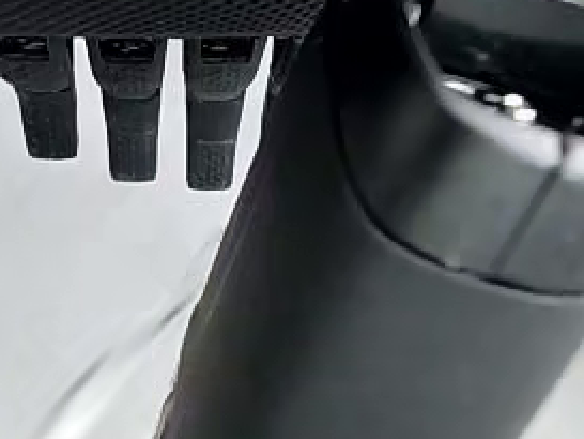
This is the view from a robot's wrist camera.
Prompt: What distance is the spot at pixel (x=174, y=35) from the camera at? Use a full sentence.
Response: Looking through the camera, the spot at pixel (x=174, y=35) is about 8.6 cm away.

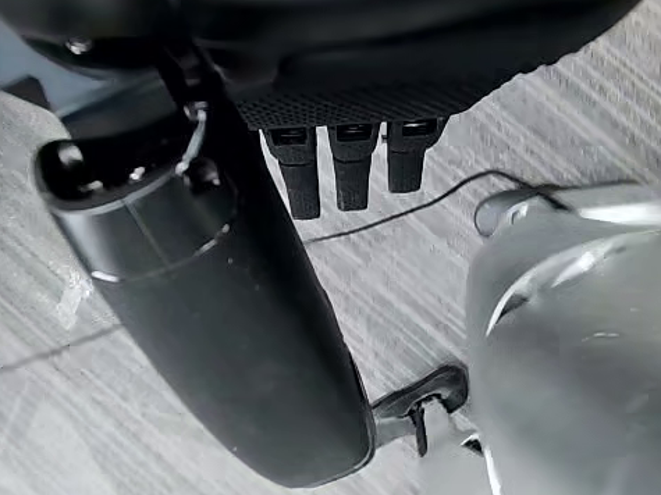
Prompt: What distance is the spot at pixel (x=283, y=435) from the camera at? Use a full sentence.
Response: Looking through the camera, the spot at pixel (x=283, y=435) is about 8.8 cm away.

